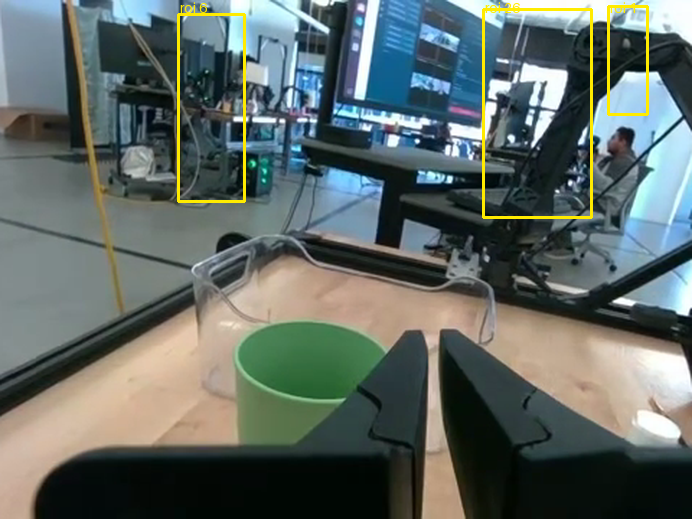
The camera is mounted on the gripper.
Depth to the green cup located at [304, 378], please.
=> 29.1 cm
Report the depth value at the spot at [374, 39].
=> 122.6 cm
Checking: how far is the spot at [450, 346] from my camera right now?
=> 9.3 cm
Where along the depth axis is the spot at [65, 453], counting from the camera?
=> 33.2 cm
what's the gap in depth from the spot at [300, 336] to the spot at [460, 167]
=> 112.5 cm
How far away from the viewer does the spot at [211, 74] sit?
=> 477.2 cm
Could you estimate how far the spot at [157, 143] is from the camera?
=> 486.4 cm
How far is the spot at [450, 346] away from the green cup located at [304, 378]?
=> 21.1 cm
